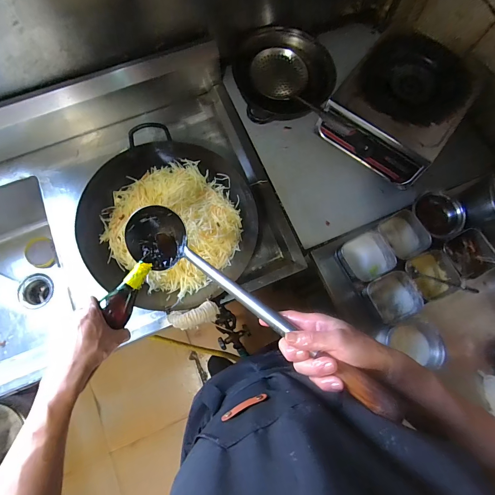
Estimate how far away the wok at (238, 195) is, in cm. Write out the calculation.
Endpoints: (88, 182), (246, 268)
Physical size ≈ 40.7 cm
Size in pixels = √((246 − 88)² + (268 − 182)²) = 180 px
Focal length ≈ 290 px
Depth = focal length × physical size / size in pixels = 290 × 40.7 / 180 = 65.6 cm
